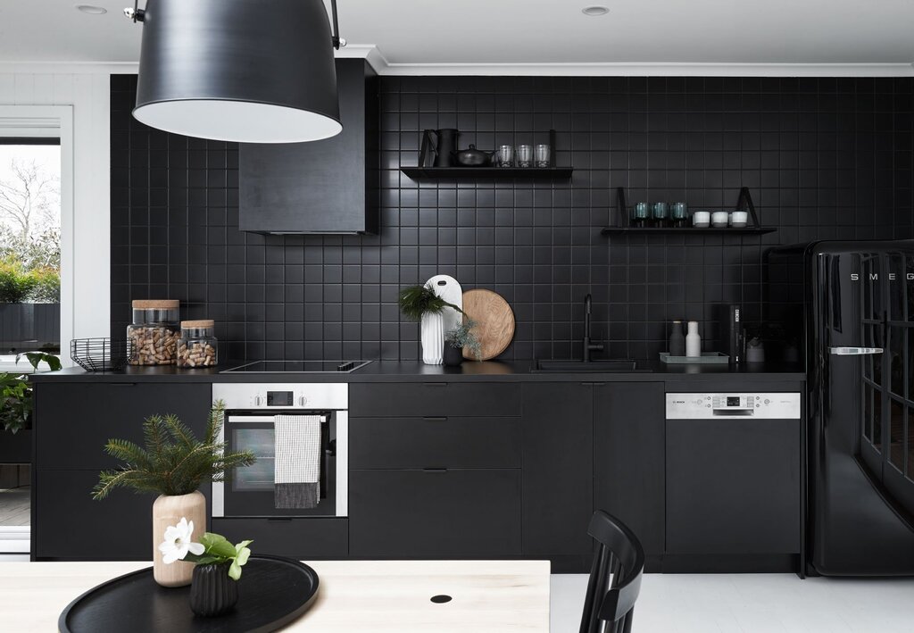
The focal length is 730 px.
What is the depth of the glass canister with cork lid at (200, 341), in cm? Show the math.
Edges: (197, 319), (197, 368)
Actual size ≈ 24.6 cm
Size in the image = 368 - 319 = 49 px
Depth = focal length * actual size / size in the image = 730 * 24.6 / 49 = 366.5 cm
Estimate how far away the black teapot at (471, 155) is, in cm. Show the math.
Edges: (453, 154), (494, 154)
Actual size ≈ 20.9 cm
Size in the image = 494 - 453 = 41 px
Depth = focal length * actual size / size in the image = 730 * 20.9 / 41 = 372.1 cm
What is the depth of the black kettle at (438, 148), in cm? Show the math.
Edges: (419, 148), (458, 148)
Actual size ≈ 20.6 cm
Size in the image = 458 - 419 = 39 px
Depth = focal length * actual size / size in the image = 730 * 20.6 / 39 = 385.6 cm
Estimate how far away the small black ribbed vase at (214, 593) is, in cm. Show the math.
Edges: (214, 563), (214, 617)
Actual size ≈ 10.2 cm
Size in the image = 617 - 563 = 54 px
Depth = focal length * actual size / size in the image = 730 * 10.2 / 54 = 137.9 cm
